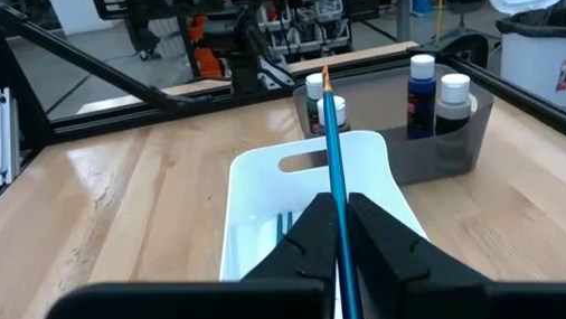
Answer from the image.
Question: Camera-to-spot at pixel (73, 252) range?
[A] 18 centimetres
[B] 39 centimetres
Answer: B

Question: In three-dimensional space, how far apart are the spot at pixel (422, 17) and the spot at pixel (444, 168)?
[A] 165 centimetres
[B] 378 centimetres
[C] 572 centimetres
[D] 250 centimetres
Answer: B

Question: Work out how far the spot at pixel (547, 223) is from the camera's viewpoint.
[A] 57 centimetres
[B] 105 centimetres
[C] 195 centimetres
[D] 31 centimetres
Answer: D

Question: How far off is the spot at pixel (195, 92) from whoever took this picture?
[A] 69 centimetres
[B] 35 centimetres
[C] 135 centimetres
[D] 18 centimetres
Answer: A

